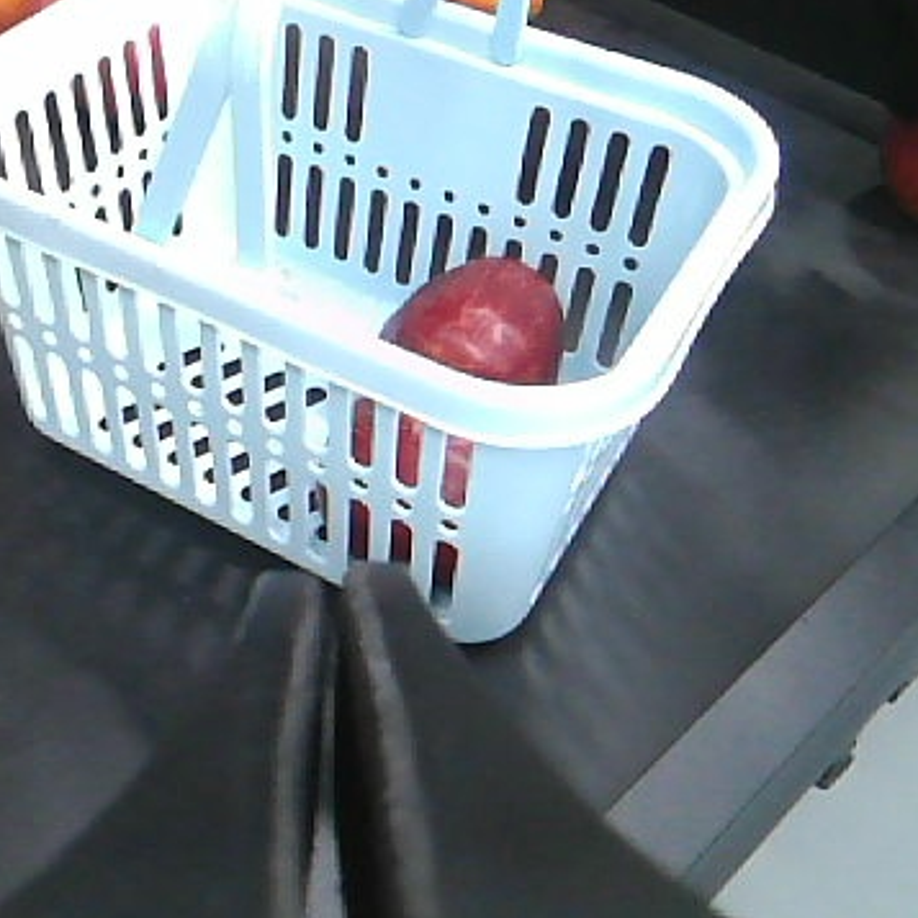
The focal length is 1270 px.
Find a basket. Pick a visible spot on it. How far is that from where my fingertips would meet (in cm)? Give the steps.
Where the fingertips would meet: at (342, 659), depth ≈ 12.0 cm
Basket: at (245, 222), depth ≈ 37.3 cm
Ahead = object depth − fingertip depth = 37.3 − 12.0 = 25.3 cm
Right of the fingertips ≈ -2.8 cm
Down from the fingertips ≈ -6.6 cm
Total distance = √(ahead² + right² + down²) = √(25.3² + (-2.8)² + (-6.6)²) = 26.3 cm
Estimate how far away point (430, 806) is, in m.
0.077
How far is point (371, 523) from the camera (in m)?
0.438
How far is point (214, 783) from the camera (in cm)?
7.9
